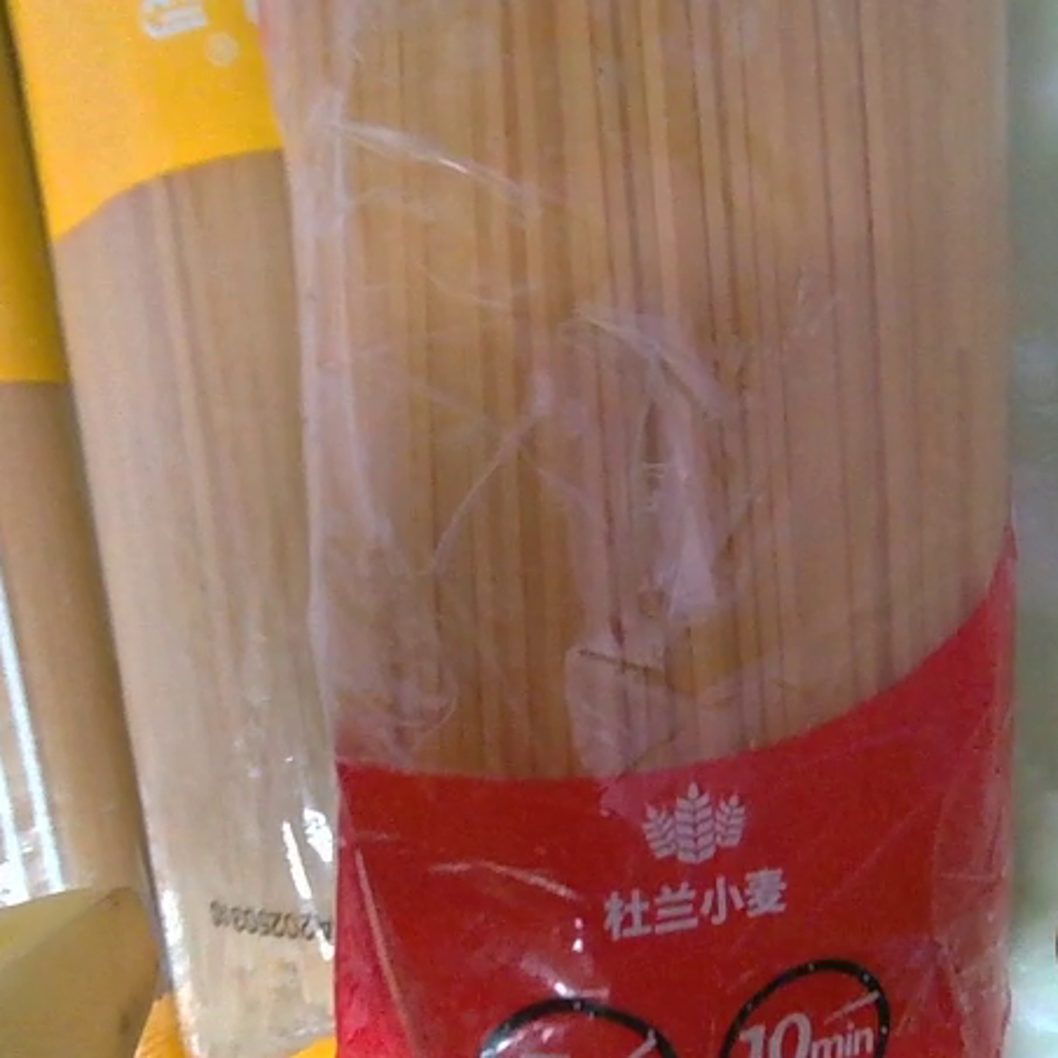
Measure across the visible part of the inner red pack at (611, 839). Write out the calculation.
Actual size ~ 6.9 cm
Edges: (342, 839), (1007, 839)
Apparent size = 1007 - 342 = 665 px
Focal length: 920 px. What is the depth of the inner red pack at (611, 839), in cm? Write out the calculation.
Depth = focal length * actual size / apparent size = 920 * 6.9 / 665 = 9.5 cm
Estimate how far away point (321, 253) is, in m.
0.090
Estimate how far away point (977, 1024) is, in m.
0.098
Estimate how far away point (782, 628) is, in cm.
8.7
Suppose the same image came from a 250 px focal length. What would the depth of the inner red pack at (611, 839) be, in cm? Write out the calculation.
Depth = focal length * actual size / apparent size = 250 * 6.9 / 665 = 2.6 cm
